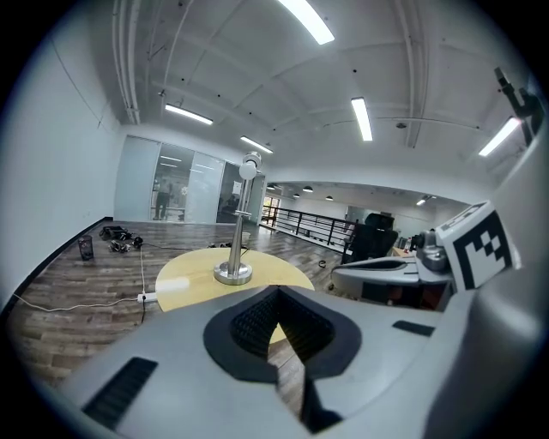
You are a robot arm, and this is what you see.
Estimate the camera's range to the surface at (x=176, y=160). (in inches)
The depth is 131.0 inches.
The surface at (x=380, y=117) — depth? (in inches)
Estimated at 83.3 inches.
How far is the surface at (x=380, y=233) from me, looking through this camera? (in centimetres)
I'd say 126.0 centimetres.
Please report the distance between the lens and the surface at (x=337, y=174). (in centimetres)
Depth: 387.9 centimetres.
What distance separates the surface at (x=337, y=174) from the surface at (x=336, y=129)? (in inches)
Somewhere around 57.6 inches.
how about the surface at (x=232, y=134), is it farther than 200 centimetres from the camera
Yes.
